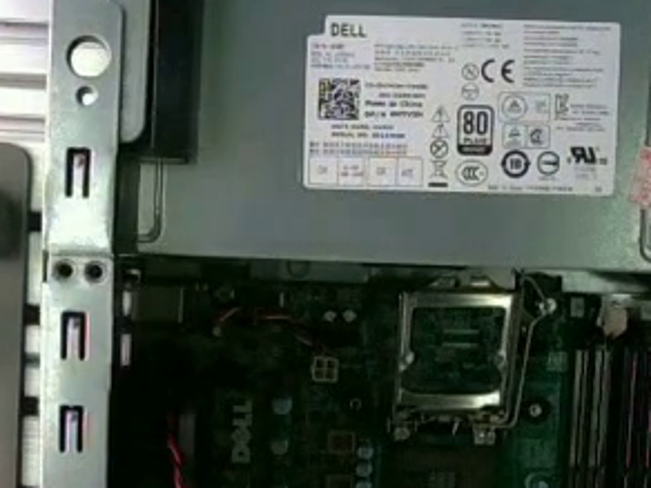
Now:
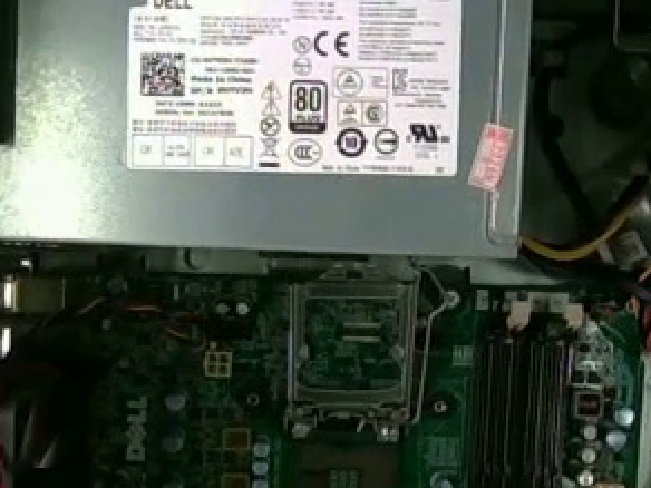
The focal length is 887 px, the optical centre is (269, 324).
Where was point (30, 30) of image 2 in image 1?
[213, 57]
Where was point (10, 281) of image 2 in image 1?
[129, 290]
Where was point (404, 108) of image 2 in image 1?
[565, 131]
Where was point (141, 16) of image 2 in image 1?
[318, 44]
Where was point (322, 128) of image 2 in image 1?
[488, 150]
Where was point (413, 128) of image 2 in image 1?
[573, 150]
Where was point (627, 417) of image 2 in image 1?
out of view
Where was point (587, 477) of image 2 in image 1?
out of view
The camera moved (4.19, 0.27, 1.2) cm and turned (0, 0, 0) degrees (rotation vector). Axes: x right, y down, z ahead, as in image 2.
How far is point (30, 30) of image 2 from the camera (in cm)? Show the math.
In image 1: (213, 57)
Lens distortion: small
Corrected for the turn = (213, 57) rotated by (0, 0, 0) degrees = (213, 57)
Disparity in x = 213 − 30 = 183 px
Pixels from centre = 213 − 269 = -56 px
Depth = (focal length × move right − pixels from centre × move ahead) / disparity = (887 × 4.19 − (-56) × 1.2) / 183 = (3716.53 − (-67.2)) / 183 = 3783.73 / 183 = 20.7 cm
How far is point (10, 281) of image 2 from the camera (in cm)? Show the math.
In image 1: (129, 290)
Lens distortion: small
Corrected for the turn = (129, 290) rotated by (0, 0, 0) degrees = (129, 290)
Disparity in x = 129 − 10 = 119 px
Pixels from centre = 129 − 269 = -140 px
Depth = (focal length × move right − pixels from centre × move ahead) / disparity = (887 × 4.19 − (-140) × 1.2) / 119 = (3716.53 − (-168)) / 119 = 3884.53 / 119 = 32.6 cm
